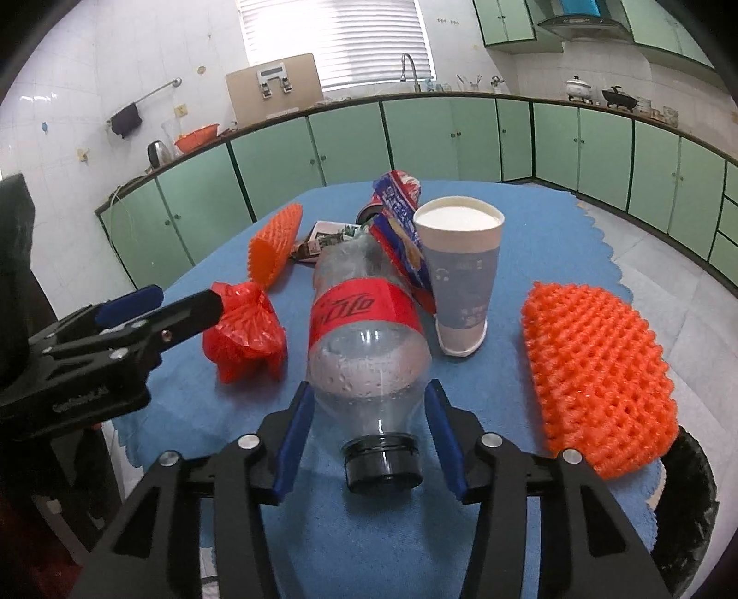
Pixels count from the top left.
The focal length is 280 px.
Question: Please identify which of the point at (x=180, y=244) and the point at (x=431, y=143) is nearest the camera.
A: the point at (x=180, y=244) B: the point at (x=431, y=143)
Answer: A

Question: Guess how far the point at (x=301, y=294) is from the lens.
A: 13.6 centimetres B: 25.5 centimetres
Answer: B

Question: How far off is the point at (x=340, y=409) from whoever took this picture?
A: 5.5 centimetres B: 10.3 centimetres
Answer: B

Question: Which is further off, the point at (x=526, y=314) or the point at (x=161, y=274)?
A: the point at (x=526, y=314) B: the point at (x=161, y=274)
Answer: B

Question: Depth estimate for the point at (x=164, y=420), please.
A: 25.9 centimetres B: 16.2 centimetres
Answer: B

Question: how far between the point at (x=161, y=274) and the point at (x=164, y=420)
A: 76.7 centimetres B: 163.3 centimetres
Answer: B

